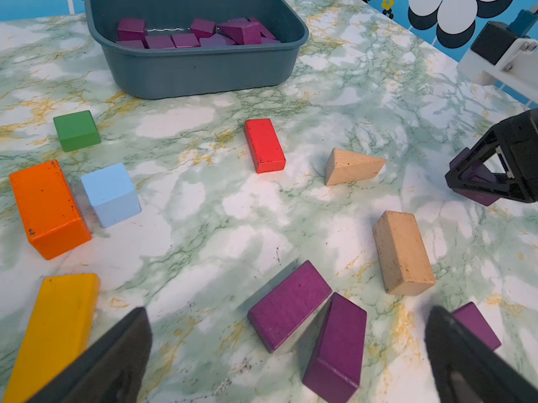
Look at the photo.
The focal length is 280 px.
How much approach distance remains between the fingertips and the red bar at (259, 131)? Roughly is fine. Answer in a sentence.
It's 23cm.
If I'm looking through this camera, how far away is the purple bar at (278, 314)? Roughly is fine. Answer in a sentence.
Its depth is about 20cm.
how far ahead along the gripper direction is the yellow block at (57, 333)
Roughly is fine. Tell me briefly.
Looks like 4cm.
